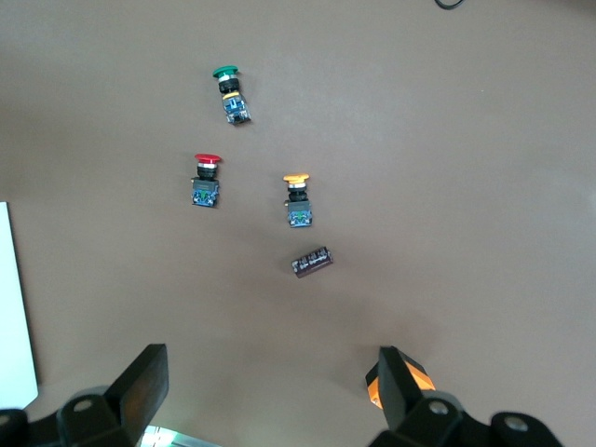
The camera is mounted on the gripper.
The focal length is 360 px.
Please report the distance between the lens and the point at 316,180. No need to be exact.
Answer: 57 centimeters
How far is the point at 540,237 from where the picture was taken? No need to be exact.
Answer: 57 centimeters
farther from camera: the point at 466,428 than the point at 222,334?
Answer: no
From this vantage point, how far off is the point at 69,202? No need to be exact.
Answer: 59 centimeters
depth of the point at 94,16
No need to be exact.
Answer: 54 centimeters
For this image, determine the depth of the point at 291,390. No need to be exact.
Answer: 63 centimeters
